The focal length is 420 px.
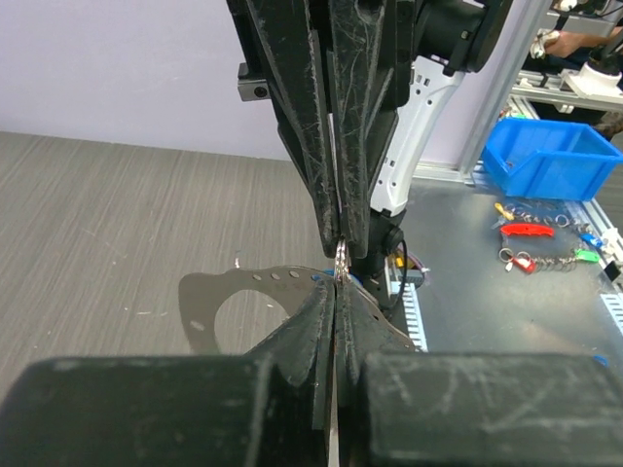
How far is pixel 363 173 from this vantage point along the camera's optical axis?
0.462ft

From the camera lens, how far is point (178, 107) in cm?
82.0

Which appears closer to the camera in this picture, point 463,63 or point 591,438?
point 591,438

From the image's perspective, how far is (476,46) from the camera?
435 millimetres

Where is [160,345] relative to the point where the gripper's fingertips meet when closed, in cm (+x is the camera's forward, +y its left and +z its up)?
(40.6, 20.2, -12.7)

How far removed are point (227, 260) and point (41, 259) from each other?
0.865 feet

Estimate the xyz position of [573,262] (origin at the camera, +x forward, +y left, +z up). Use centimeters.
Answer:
(74.1, -48.5, -5.3)

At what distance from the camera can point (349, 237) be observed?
0.142 meters

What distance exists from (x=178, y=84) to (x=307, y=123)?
732 millimetres

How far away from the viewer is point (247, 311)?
60.6 cm

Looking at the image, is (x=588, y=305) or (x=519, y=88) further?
(x=519, y=88)

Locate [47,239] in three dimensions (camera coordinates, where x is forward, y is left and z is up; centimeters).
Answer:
(66.0, 39.9, -1.0)

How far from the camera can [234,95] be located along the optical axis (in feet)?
2.629

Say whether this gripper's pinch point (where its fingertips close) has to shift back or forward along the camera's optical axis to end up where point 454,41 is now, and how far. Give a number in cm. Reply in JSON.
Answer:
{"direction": "forward", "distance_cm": 29.5}

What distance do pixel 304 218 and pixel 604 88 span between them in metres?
1.108

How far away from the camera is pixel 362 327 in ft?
0.319

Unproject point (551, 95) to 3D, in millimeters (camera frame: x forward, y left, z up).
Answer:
(1214, -723, 415)

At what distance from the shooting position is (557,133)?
901 millimetres

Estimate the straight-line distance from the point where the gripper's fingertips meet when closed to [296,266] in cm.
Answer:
52.3

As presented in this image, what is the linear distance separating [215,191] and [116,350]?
33.3 centimetres

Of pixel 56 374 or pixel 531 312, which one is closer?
pixel 56 374

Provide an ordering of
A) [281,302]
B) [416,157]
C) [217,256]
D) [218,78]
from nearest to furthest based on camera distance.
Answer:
1. [416,157]
2. [281,302]
3. [217,256]
4. [218,78]

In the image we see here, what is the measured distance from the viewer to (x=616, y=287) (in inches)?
27.91

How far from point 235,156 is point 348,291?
76.7 centimetres

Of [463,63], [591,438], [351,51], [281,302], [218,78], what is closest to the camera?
[591,438]

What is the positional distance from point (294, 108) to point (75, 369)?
0.382 feet

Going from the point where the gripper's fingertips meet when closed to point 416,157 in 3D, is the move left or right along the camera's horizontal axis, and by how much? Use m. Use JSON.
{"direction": "right", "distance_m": 0.123}
